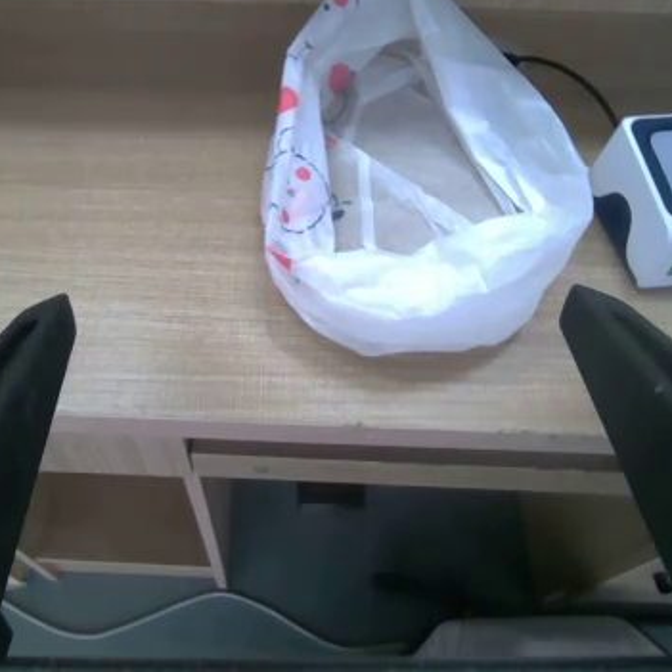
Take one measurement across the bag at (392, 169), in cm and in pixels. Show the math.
Actual span ≈ 23.0 cm
Edges: (267, 169), (586, 169)
Span in pixels = 586 - 267 = 319 px
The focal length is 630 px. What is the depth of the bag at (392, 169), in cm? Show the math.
Depth = focal length * actual span / span in pixels = 630 * 23.0 / 319 = 45.4 cm
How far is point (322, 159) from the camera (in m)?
0.46
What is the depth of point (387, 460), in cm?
47.3
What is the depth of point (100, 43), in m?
0.60
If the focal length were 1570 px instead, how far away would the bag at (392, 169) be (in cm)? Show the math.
Depth = focal length * actual span / span in pixels = 1570 * 23.0 / 319 = 113.2 cm
